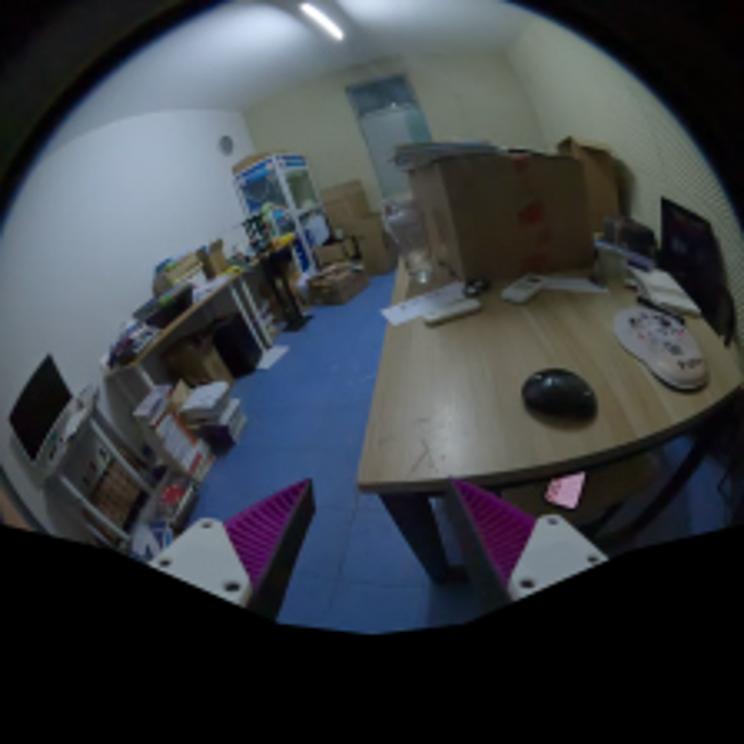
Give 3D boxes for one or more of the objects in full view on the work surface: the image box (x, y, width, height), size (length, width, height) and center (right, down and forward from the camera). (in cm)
black computer mouse: [521, 369, 77, 49], [10.7, 5.2, 3.2], [23.2, 3.0, 30.2] cm

